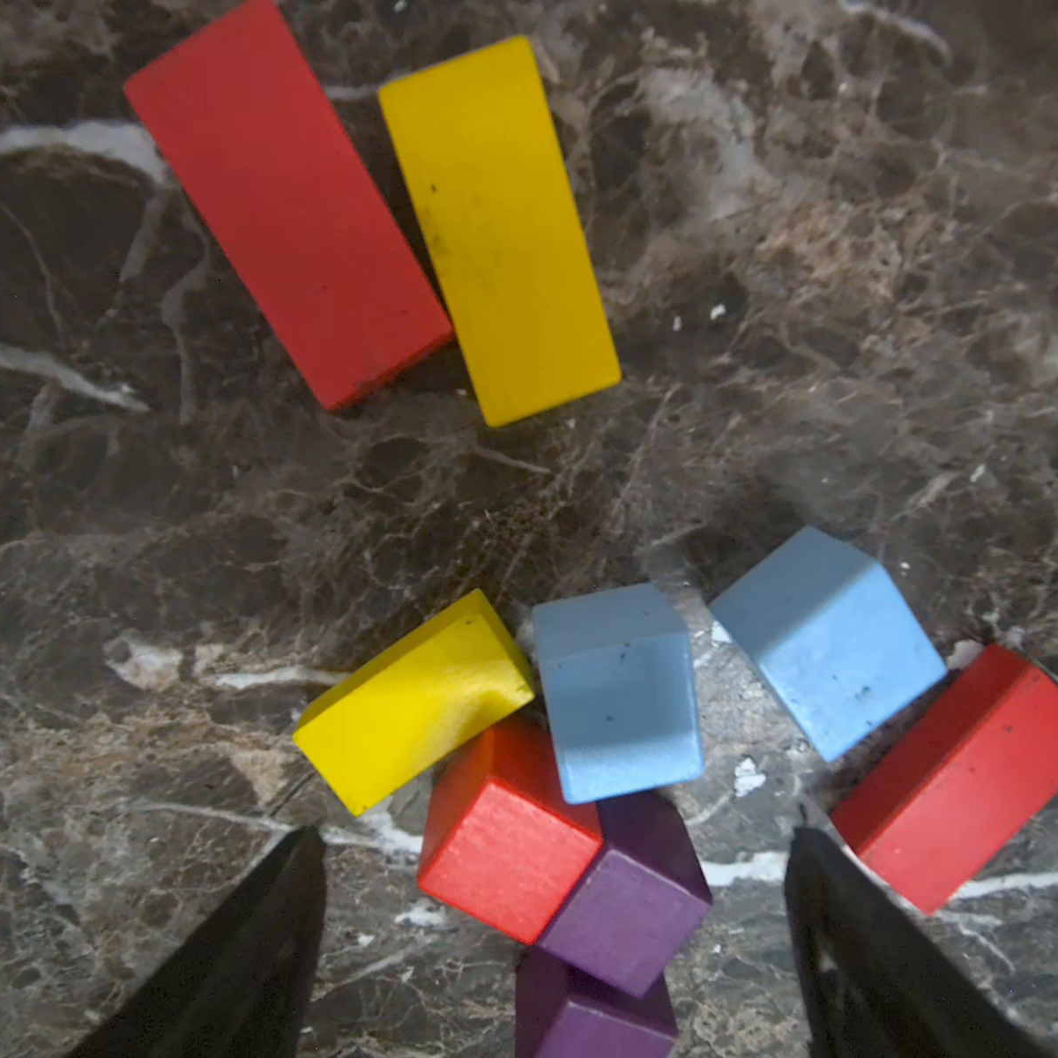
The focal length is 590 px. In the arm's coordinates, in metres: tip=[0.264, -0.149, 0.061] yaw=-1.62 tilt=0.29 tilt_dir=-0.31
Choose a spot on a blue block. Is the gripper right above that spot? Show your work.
Blue block: at (815, 614)
Spot straight below the gripper: (541, 728)
Error right in the image: about 0.053 m
Error up in the image: about 0.031 m
Image right, in the arm's axes = (cos(yaw), sin(yaw)) = (cos(-1.62), sin(-1.62)) = (-0.049, -0.999)
Image up, in the arm's axes = (-sin(yaw), cos(yaw)) = (0.999, -0.049)
Move = error right * image right + error up * image up = 0.053 * (-0.049, -0.999) + 0.031 * (0.999, -0.049) = (0.028, -0.054) m
New position = tip + move = (0.264, -0.149) + (0.028, -0.054) = (0.292, -0.203) m
Length of the move = sqrt(0.028^2 + (-0.054)^2) = 0.061 m
Lined up (within 0.02 m)? 0.061 >= 0.02, so no
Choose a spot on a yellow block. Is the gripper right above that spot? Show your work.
Yellow block: at (468, 119)
Spot straight below the gripper: (541, 728)
Error right in the image: about -0.013 m
Error up in the image: about 0.116 m
Image right, in the arm's axes = (cos(yaw), sin(yaw)) = (cos(-1.62), sin(-1.62)) = (-0.049, -0.999)
Image up, in the arm's axes = (-sin(yaw), cos(yaw)) = (0.999, -0.049)
Move = error right * image right + error up * image up = -0.013 * (-0.049, -0.999) + 0.116 * (0.999, -0.049) = (0.117, 0.007) m
New position = tip + move = (0.264, -0.149) + (0.117, 0.007) = (0.381, -0.142) m
Length of the move = sqrt(0.117^2 + 0.007^2) = 0.117 m
Lined up (within 0.02 m)? 0.117 >= 0.02, so no
